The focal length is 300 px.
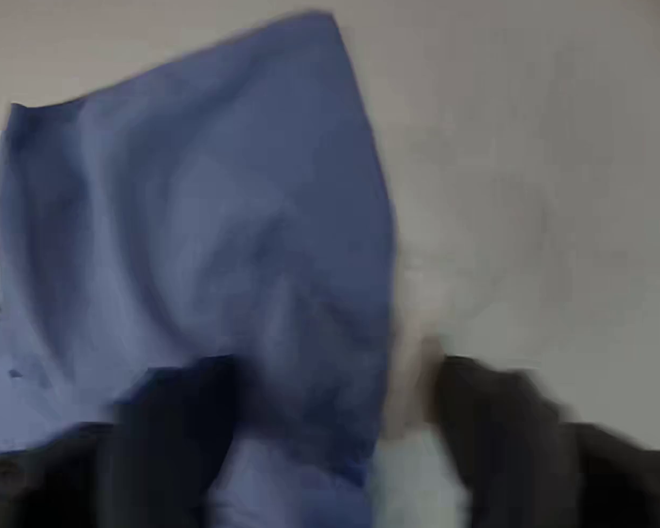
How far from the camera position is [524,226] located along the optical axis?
0.374 feet

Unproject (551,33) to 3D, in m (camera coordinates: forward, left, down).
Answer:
(0.111, -0.132, -0.132)

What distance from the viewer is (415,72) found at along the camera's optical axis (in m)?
0.11

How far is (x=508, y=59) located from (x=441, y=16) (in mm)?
40

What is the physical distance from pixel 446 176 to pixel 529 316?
71 mm

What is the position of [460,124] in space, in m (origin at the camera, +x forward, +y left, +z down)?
(0.113, -0.056, -0.059)

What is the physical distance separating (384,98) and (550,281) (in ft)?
0.36

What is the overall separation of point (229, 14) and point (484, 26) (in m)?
0.14

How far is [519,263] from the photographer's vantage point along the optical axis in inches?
4.52

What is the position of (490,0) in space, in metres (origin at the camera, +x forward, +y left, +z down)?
(0.112, -0.092, -0.147)

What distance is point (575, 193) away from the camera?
0.11 m

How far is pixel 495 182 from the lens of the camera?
0.11 meters

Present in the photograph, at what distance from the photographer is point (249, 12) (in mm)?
118

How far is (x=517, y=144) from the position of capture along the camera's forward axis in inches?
4.40

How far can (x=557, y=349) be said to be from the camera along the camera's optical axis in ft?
0.37

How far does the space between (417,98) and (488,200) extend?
53mm

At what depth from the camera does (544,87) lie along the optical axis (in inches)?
4.34

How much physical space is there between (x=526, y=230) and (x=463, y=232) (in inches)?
1.18
